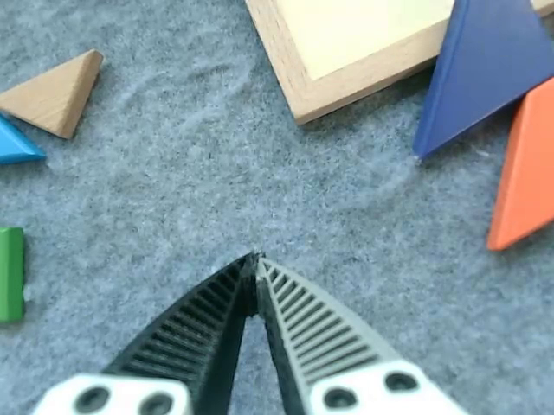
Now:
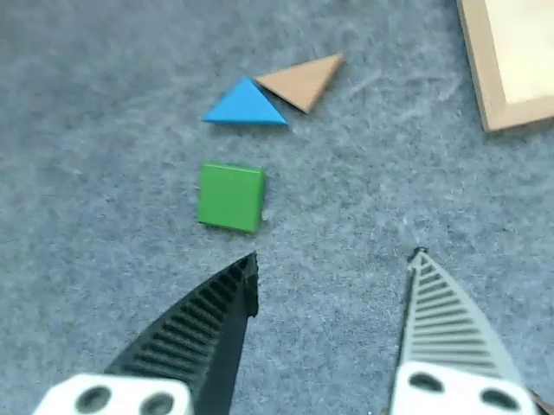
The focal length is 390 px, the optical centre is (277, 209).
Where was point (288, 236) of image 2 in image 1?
[66, 319]
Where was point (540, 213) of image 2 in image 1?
[396, 227]
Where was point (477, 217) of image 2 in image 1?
[314, 247]
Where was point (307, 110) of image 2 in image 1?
[62, 133]
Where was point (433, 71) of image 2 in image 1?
[219, 57]
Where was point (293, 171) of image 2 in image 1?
[62, 223]
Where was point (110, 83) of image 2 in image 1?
out of view
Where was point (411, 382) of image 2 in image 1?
on the gripper
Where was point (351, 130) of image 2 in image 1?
[130, 152]
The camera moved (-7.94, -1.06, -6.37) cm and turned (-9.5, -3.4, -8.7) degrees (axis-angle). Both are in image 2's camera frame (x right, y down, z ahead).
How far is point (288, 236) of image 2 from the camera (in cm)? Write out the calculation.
In image 1: (66, 319)
Lens distortion: small
Without the rotation = (66, 319) rotated by (9.5, 3.4, 8.7) degrees = (91, 220)
Shift in x = 91 - 288 = -197 px
Pixels from centre = 91 - 277 = -186 px
Depth = (focal length * move right - pixels from centre * move ahead) / shift = (390 * (-7.94) - (-186) * (-6.37)) / (-197) = (-3096.6 - 1184.82) / (-197) = -4281.42 / (-197) = 21.7 cm
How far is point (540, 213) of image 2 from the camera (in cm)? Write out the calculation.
In image 1: (396, 227)
Lens distortion: small
Without the rotation = (396, 227) rotated by (9.5, 3.4, 8.7) degrees = (423, 182)
Shift in x = 423 - 540 = -117 px
Pixels from centre = 423 - 277 = 146 px
Depth = (focal length * move right - pixels from centre * move ahead) / shift = (390 * (-7.94) - 146 * (-6.37)) / (-117) = (-3096.6 - (-930.02)) / (-117) = -2166.58 / (-117) = 18.5 cm
